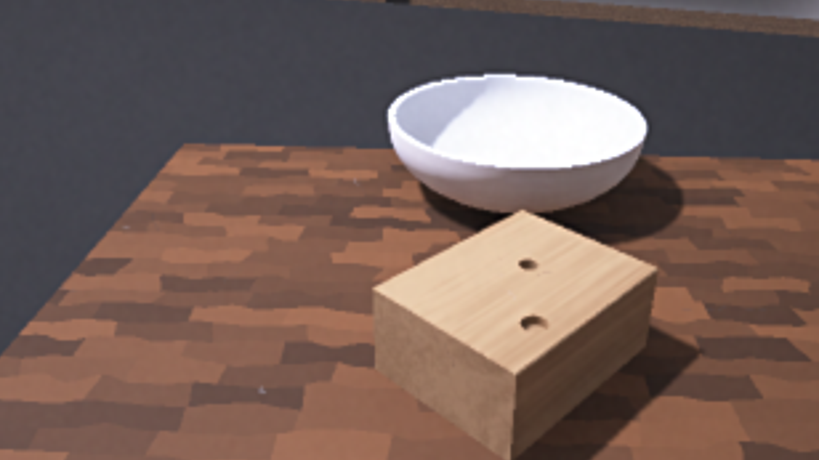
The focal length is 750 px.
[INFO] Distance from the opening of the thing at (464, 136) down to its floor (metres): 0.033
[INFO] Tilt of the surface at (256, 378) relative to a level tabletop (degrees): 0
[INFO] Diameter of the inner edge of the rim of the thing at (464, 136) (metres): 0.118
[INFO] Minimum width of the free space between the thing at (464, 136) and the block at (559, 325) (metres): 0.028
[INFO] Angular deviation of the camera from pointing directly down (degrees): 61
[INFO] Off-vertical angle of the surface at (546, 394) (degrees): 0
